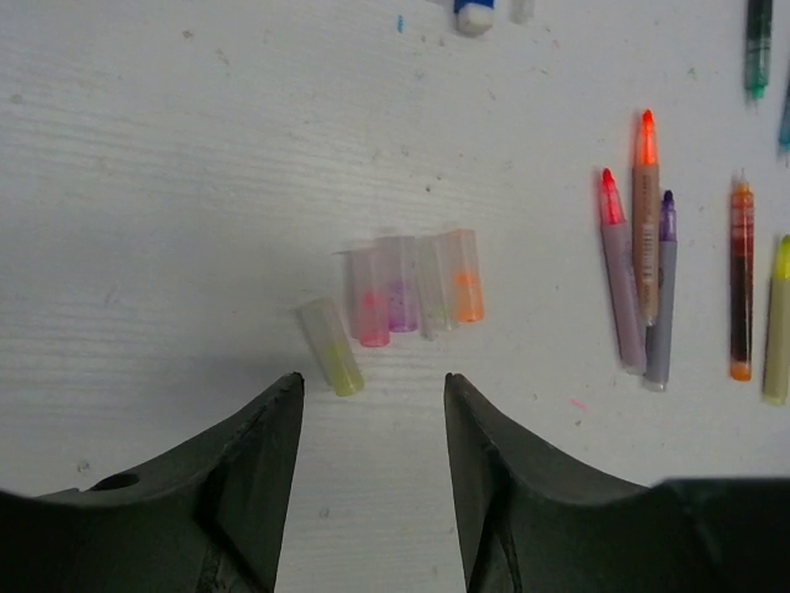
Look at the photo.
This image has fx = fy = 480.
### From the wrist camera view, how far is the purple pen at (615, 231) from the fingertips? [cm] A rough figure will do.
15 centimetres

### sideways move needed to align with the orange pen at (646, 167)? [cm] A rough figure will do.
Right 13 centimetres

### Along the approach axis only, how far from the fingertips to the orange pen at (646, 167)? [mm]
120 millimetres

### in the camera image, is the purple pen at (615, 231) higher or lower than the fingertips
Higher

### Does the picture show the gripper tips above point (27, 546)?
Yes

